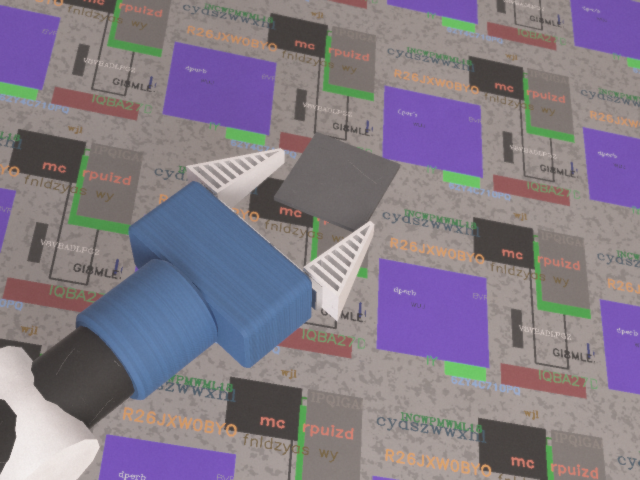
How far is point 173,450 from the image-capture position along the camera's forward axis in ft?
2.831

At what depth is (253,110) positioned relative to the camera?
1.064 metres

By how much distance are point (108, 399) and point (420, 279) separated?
35.6cm

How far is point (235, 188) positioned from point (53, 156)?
23.4 centimetres

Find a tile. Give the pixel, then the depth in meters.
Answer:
(337, 182), 0.824 meters

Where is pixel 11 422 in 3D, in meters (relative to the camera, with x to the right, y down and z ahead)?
(-0.173, 0.102, 0.680)

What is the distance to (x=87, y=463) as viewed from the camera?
2.393ft

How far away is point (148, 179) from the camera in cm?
99.4

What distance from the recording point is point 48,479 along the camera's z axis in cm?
70.0

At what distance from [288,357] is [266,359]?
0.69 inches

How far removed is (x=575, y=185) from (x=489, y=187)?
86 millimetres

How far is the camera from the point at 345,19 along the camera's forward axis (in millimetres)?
1157

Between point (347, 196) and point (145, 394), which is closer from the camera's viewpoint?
point (145, 394)

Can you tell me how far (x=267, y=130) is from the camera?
1.055m

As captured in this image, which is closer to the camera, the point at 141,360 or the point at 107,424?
the point at 141,360

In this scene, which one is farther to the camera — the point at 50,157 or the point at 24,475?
the point at 50,157

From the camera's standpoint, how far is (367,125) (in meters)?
1.086

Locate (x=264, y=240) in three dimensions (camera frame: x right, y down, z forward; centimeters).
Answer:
(-3.5, 0.0, 77.0)
